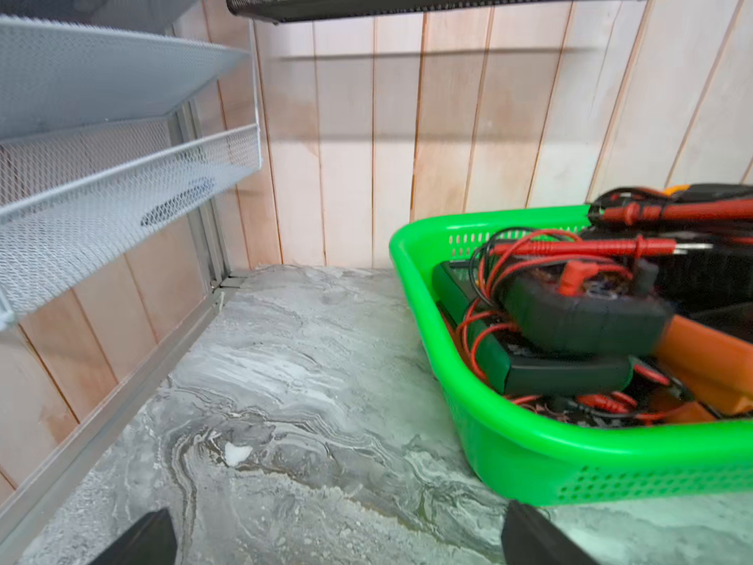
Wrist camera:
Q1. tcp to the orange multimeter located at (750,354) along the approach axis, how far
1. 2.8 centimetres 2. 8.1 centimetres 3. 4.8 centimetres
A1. 2. 8.1 centimetres

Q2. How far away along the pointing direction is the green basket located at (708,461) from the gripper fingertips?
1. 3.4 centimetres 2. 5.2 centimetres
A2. 1. 3.4 centimetres

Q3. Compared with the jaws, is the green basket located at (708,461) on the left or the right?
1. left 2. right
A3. 2. right

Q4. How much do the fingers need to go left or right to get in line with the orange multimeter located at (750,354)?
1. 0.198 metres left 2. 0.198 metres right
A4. 2. 0.198 metres right

